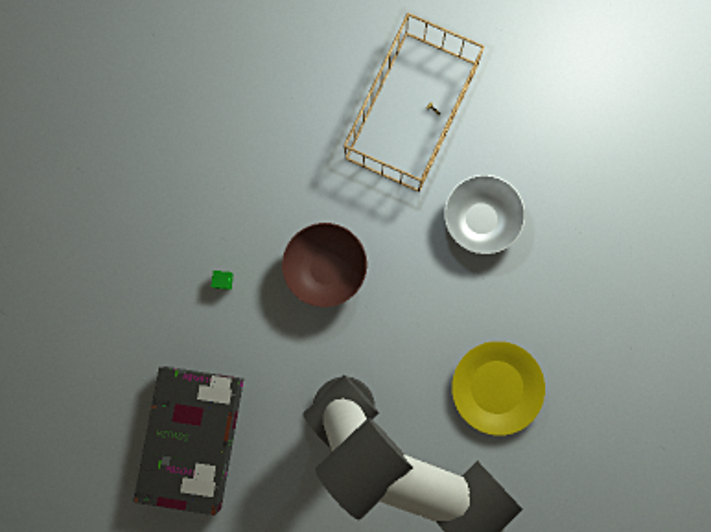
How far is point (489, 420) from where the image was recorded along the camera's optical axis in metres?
1.428

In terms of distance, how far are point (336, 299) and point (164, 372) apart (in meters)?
0.402

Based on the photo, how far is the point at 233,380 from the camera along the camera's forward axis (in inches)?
55.77

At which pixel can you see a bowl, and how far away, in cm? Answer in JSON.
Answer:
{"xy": [325, 264], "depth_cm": 149.5}

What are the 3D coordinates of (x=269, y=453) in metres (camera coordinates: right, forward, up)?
(-0.189, 1.446, -0.417)

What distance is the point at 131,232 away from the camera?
1.525m

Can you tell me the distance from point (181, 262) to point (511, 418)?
0.822m

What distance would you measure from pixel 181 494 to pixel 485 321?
0.757m

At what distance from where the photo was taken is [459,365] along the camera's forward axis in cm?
143.5

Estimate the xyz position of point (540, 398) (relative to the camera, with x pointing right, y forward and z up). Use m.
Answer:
(0.407, 1.420, -0.293)

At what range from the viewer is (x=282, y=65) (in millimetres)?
1567

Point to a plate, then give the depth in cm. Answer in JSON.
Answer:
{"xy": [498, 387], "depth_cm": 144.4}

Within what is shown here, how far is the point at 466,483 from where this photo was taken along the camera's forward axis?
1.028 metres

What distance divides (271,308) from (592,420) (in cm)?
76.0

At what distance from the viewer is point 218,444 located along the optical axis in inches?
55.09

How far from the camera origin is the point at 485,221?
1.495 metres
